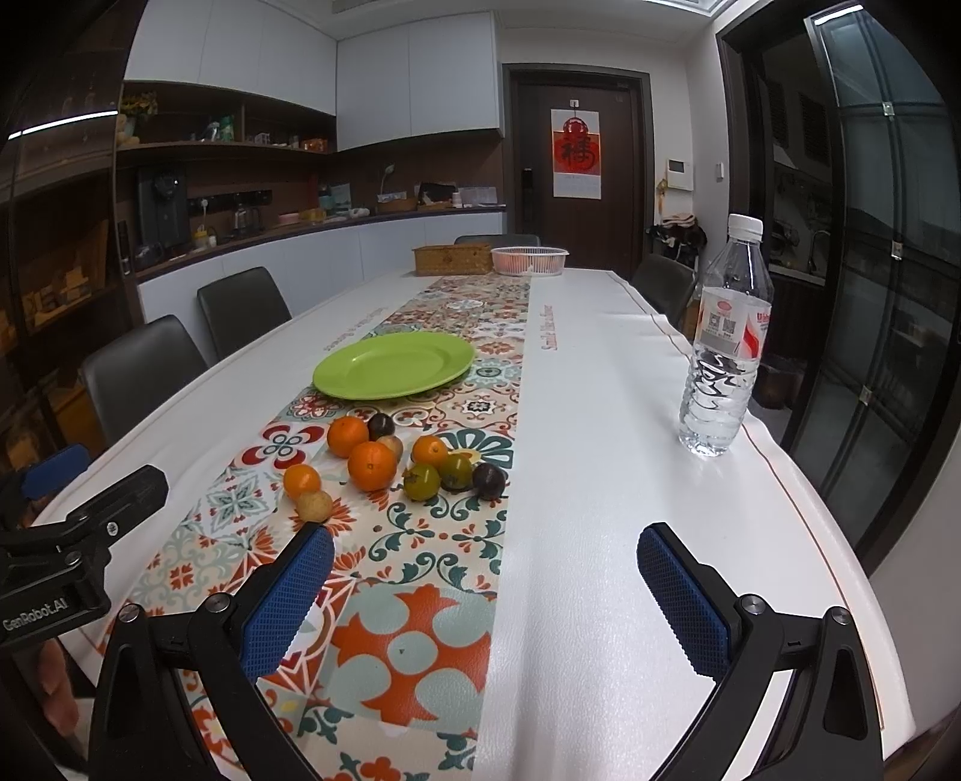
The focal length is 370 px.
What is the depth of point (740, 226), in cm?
21.9
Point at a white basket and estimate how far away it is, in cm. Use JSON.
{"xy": [512, 261], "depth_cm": 112.9}
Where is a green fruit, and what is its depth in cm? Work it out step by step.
Pixel: (421, 481)
Edges: (403, 482), (440, 482)
Size in the image = 440 - 403 = 37 px
Actual size: about 2.8 cm
Distance = focal length * actual size / size in the image = 370 * 2.8 / 37 = 28.0 cm
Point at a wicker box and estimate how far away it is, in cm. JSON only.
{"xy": [445, 259], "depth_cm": 117.4}
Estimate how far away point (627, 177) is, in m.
2.054
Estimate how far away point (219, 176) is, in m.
1.206
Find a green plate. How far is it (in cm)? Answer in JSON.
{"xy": [412, 361], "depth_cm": 51.6}
